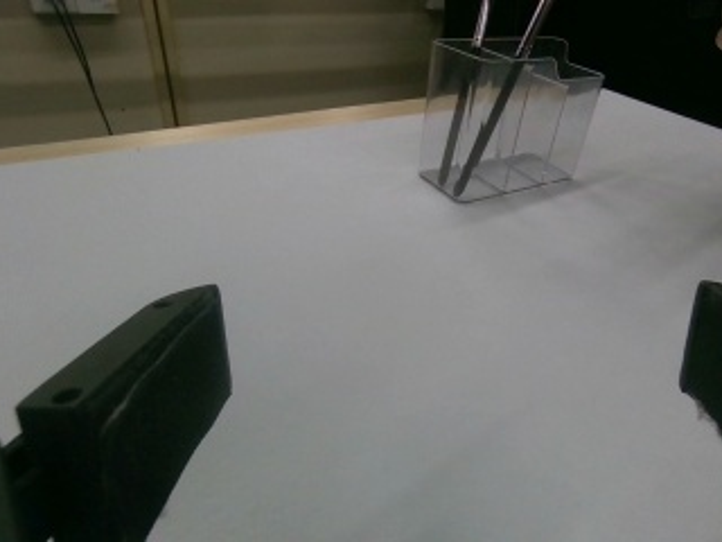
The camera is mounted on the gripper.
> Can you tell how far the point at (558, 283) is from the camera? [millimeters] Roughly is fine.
279 millimetres.
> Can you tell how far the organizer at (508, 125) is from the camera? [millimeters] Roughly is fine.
328 millimetres.
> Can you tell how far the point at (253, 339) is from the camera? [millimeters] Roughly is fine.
233 millimetres.
